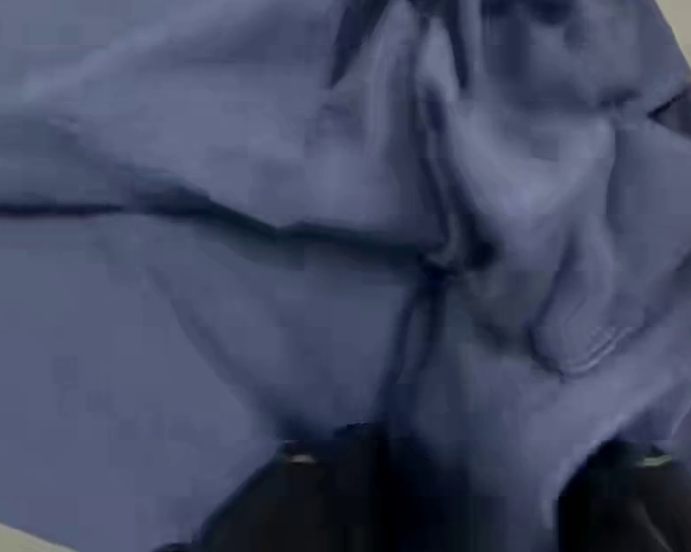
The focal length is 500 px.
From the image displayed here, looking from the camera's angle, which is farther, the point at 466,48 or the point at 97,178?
the point at 97,178

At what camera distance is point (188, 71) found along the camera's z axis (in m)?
0.134

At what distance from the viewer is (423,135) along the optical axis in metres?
0.107

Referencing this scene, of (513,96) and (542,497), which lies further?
(513,96)

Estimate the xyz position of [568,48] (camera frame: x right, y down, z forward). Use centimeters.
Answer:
(5.3, -5.6, 10.6)

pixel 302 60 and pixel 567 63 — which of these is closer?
pixel 567 63

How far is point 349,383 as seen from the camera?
0.358 feet

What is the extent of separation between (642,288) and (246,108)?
0.106 meters

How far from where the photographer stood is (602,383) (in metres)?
0.086

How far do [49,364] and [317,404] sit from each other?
7.7 centimetres

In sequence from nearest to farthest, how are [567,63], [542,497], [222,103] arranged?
1. [542,497]
2. [567,63]
3. [222,103]

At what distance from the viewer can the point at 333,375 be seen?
11.0 cm

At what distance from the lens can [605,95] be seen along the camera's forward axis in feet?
0.340

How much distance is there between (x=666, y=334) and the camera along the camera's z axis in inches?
3.42

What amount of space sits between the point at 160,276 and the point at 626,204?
0.112 m

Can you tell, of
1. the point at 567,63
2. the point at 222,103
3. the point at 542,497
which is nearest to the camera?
the point at 542,497

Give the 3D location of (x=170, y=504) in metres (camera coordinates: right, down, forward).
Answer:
(-0.044, 0.055, 0.111)

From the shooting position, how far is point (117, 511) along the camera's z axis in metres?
0.113

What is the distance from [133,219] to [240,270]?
38 mm

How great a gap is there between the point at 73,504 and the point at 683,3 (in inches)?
9.69

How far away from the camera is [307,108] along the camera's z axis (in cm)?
12.4

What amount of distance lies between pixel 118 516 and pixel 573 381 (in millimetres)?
112

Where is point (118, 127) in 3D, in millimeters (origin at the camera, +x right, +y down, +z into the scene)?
(-65, -39, 130)
